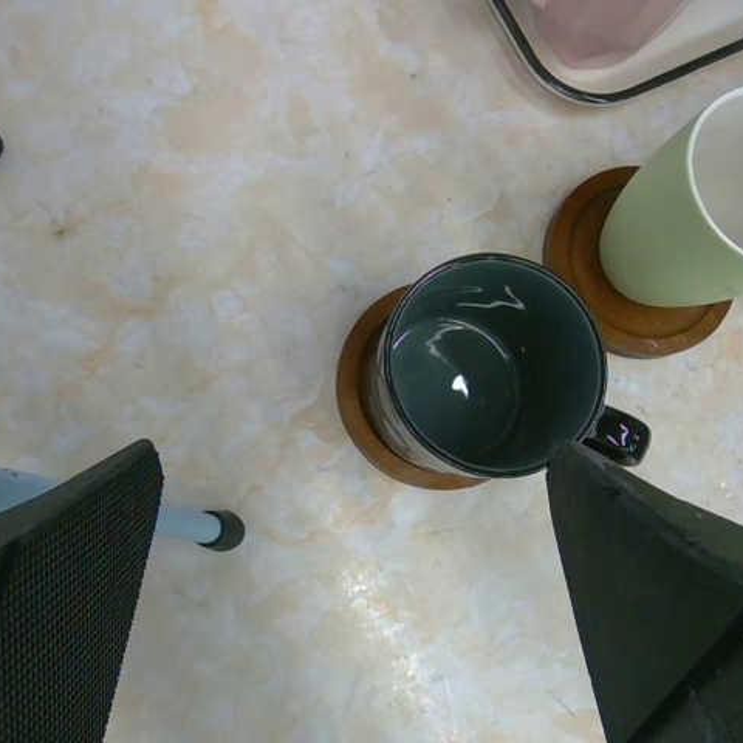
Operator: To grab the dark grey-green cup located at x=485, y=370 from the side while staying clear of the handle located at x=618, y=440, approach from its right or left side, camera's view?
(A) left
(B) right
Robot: A
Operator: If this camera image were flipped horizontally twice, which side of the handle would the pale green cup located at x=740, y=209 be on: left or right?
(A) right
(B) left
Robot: A
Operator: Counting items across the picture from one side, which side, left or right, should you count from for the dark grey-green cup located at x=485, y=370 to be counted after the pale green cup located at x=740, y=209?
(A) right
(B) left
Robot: A
